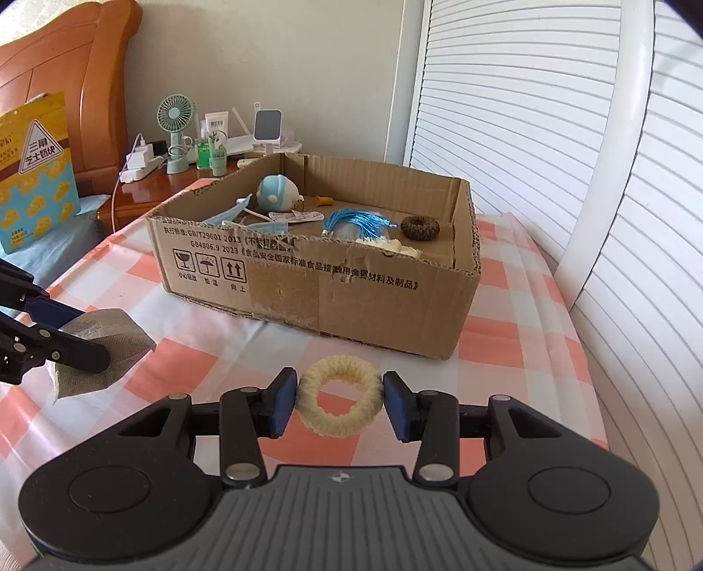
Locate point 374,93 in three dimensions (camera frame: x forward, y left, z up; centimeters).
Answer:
(86.5, -10.2, 64.4)

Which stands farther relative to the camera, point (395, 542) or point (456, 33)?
point (456, 33)

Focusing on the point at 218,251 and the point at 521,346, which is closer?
the point at 218,251

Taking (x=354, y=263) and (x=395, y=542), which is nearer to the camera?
(x=395, y=542)

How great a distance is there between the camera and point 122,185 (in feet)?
2.207

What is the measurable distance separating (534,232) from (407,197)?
221 mm

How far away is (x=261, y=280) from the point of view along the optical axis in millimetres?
228

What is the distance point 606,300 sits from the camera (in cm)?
27.7

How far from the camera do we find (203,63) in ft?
2.373

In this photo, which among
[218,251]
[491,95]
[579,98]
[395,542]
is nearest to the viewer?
[395,542]

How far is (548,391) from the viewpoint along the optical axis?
8.15 inches

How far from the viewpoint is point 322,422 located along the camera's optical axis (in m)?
0.129

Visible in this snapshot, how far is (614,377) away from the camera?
260 millimetres

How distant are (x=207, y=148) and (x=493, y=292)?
28.90 inches

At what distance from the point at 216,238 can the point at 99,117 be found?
31.07 inches

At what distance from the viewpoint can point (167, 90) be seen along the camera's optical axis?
747 mm

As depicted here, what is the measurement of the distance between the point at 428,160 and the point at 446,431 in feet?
2.905

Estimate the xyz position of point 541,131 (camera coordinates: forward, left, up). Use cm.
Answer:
(38.6, -31.0, 26.2)

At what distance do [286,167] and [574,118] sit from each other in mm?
418

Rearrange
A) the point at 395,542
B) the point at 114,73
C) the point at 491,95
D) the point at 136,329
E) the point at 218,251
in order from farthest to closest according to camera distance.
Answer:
the point at 114,73 → the point at 491,95 → the point at 218,251 → the point at 136,329 → the point at 395,542

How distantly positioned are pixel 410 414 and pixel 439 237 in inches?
11.77

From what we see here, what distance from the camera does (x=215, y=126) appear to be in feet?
2.074

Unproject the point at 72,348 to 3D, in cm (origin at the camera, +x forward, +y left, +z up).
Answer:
(13.0, 14.4, -2.5)
